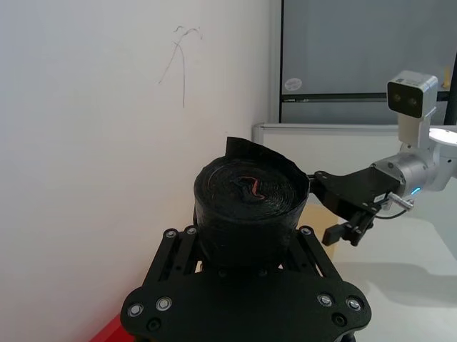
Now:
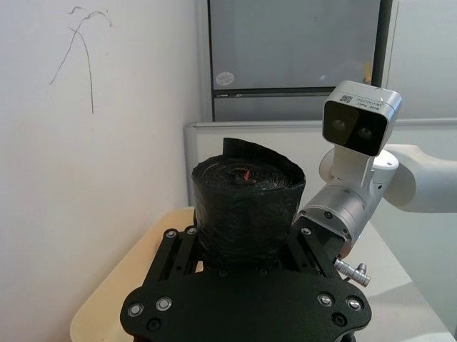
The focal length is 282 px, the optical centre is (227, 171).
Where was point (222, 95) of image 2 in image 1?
[289, 100]
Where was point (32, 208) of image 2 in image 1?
[141, 173]
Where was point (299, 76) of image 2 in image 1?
[369, 82]
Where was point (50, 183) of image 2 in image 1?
[153, 157]
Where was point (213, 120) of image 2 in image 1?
[280, 121]
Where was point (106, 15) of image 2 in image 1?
[198, 31]
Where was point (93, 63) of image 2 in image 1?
[187, 68]
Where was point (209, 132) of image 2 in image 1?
[275, 132]
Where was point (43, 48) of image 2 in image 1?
[157, 58]
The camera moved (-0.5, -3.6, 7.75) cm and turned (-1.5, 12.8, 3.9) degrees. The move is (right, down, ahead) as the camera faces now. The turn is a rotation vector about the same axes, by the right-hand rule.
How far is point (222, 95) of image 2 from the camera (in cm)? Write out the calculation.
In image 1: (289, 100)
Lens distortion: small
With the camera's turn undone = (289, 100) rotated by (1.5, -12.8, -3.9) degrees = (220, 92)
Disparity in y = 92 - 95 = -3 px, too small to triangulate
Depth ≈ 109.0 cm
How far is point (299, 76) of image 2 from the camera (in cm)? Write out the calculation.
In image 1: (369, 82)
Lens distortion: small
With the camera's turn undone = (369, 82) rotated by (1.5, -12.8, -3.9) degrees = (292, 74)
Disparity in x = 292 - 299 = -7 px, too small to triangulate
Depth ≈ 105.3 cm
